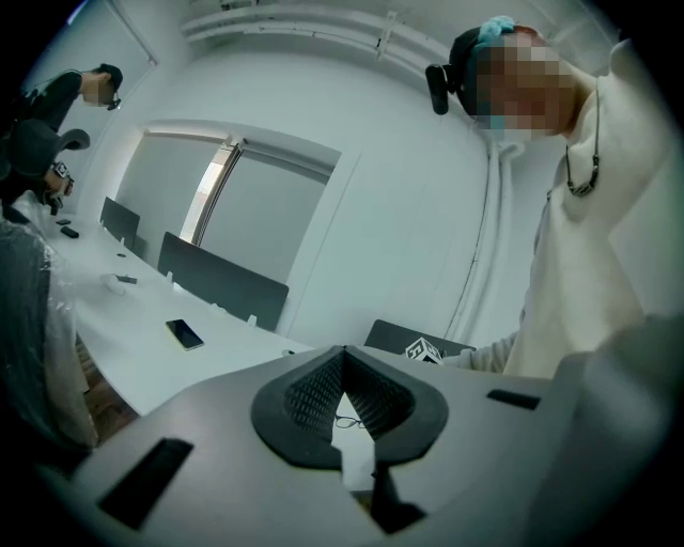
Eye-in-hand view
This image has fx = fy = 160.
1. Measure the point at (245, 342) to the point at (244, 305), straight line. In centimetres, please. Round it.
~19 cm.
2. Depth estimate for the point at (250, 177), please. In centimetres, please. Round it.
~92 cm.
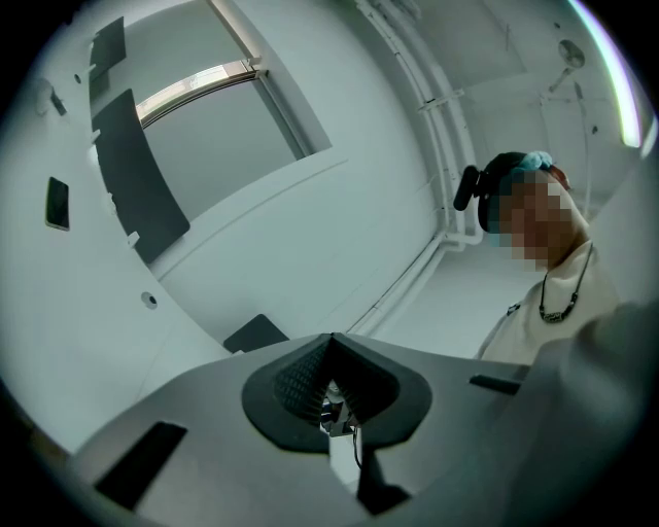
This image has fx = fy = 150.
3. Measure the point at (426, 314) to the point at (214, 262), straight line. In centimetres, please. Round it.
~152 cm.
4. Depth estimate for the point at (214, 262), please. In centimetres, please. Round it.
~58 cm.
